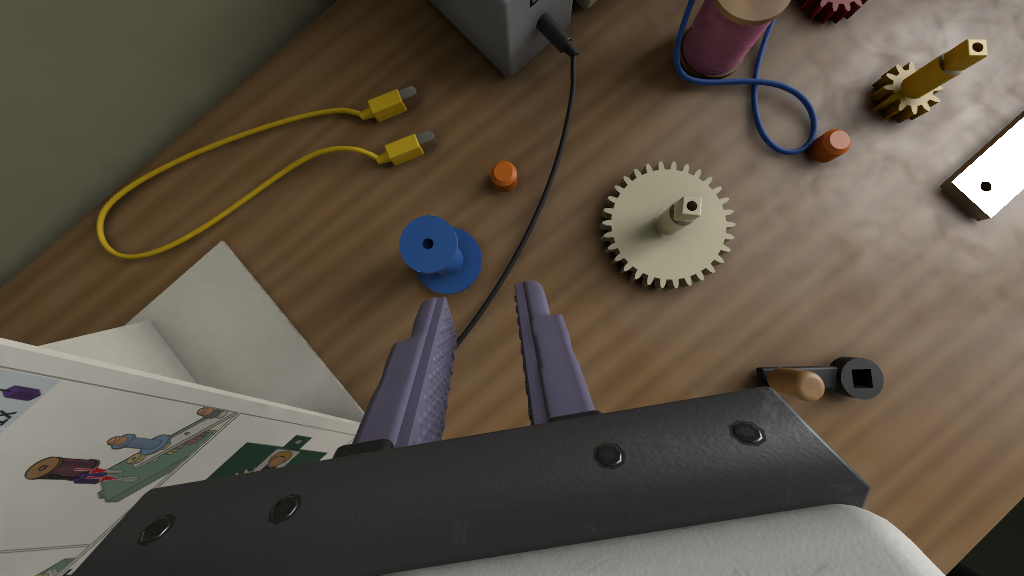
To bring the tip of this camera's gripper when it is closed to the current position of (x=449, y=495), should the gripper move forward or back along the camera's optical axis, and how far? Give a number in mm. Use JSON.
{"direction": "back", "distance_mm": 97}

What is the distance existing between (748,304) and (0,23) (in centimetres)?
49.6

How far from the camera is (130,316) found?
0.976 ft

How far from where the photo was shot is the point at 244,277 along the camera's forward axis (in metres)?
0.293

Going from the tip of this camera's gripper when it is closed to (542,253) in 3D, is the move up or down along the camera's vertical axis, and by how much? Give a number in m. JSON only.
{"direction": "up", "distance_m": 0.036}

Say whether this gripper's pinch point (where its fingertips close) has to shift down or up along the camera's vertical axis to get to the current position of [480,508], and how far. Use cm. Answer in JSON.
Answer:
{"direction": "down", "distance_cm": 2.2}

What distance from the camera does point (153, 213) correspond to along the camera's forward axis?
0.306 m

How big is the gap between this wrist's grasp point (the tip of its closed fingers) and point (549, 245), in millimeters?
147

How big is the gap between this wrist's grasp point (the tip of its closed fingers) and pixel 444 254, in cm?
8.8

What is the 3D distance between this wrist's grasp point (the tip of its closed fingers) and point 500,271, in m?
0.137

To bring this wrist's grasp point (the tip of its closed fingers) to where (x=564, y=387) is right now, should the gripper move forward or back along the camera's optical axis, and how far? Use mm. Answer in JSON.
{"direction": "back", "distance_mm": 63}

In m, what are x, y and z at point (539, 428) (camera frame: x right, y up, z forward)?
(0.005, -0.024, 0.063)

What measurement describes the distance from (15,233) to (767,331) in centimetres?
58.4

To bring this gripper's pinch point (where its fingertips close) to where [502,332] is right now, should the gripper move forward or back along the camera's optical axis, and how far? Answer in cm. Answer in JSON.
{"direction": "forward", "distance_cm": 13.0}

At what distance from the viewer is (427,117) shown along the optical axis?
0.303 m

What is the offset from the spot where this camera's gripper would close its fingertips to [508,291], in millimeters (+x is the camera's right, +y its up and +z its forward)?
(8, 7, 133)

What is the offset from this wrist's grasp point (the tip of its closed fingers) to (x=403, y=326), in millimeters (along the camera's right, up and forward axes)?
(-72, -20, 134)

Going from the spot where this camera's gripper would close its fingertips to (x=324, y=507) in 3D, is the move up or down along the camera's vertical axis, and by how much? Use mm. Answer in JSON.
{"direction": "down", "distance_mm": 24}

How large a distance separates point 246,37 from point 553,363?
14.92 inches

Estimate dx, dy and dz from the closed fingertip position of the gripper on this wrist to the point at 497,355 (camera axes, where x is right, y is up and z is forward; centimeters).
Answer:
(0.0, -4.1, 12.8)
